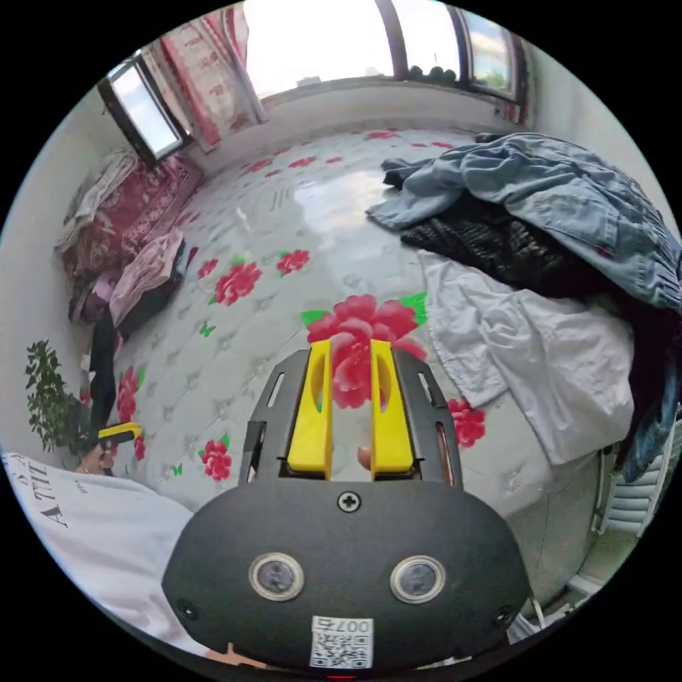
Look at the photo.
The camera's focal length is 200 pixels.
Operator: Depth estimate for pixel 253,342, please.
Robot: Close to 44.4 cm.
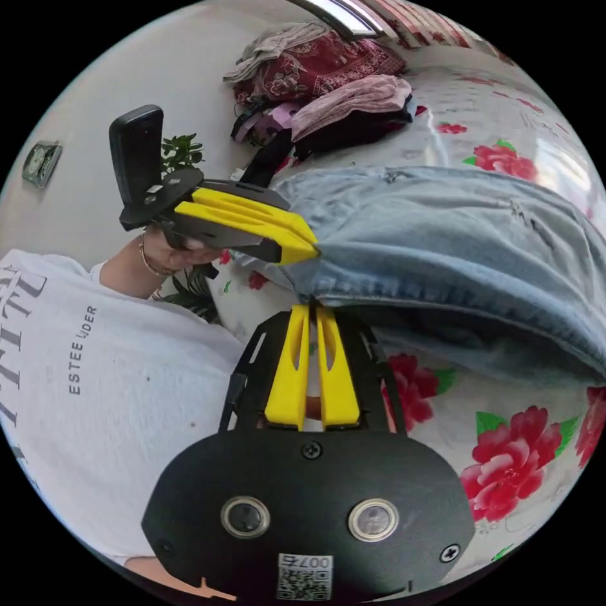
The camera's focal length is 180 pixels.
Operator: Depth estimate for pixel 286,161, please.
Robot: Close to 71.1 cm.
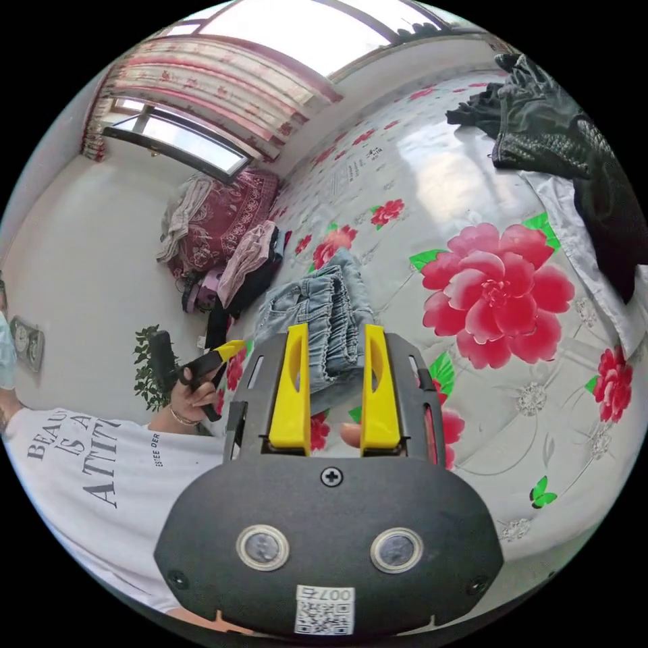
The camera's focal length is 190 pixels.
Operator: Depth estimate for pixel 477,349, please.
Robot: Close to 19.4 cm.
